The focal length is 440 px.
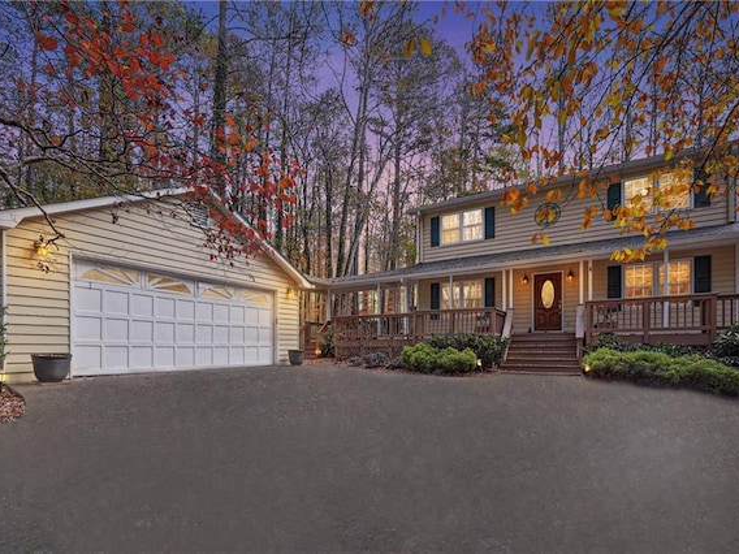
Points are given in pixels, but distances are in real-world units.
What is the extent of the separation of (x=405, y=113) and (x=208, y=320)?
46.7ft

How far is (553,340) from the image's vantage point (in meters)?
11.4

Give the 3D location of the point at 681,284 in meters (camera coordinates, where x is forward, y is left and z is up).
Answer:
(11.41, -8.14, -0.19)

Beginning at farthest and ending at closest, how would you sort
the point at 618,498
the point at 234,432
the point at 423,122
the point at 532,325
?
the point at 423,122 → the point at 532,325 → the point at 234,432 → the point at 618,498

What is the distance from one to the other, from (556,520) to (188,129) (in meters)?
5.90

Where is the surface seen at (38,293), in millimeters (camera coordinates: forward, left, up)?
(7688, 5824, -288)

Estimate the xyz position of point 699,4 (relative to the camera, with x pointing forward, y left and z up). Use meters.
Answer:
(2.90, -2.19, 1.81)

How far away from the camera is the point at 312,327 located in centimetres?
1546

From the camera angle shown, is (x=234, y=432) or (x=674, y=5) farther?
(x=234, y=432)

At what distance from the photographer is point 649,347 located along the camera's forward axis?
948cm

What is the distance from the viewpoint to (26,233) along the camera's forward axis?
7.60 metres

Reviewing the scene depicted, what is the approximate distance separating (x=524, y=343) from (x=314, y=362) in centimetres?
612

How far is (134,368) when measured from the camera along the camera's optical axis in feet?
29.4

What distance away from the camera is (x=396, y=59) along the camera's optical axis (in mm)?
18752

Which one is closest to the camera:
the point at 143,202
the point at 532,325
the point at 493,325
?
the point at 143,202

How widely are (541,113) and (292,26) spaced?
15.9m

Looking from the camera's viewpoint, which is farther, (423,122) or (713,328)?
(423,122)

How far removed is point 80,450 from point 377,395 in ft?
13.7

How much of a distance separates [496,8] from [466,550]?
14.0 ft

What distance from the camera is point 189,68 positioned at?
39.8ft

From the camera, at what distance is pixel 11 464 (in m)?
3.86

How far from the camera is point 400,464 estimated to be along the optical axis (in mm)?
4089

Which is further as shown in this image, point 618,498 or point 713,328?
point 713,328
